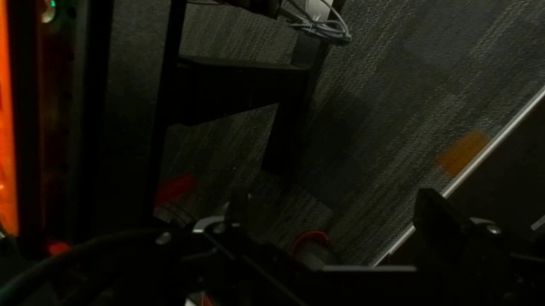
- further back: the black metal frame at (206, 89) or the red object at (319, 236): the red object
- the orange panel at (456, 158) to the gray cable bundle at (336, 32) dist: 0.600 metres
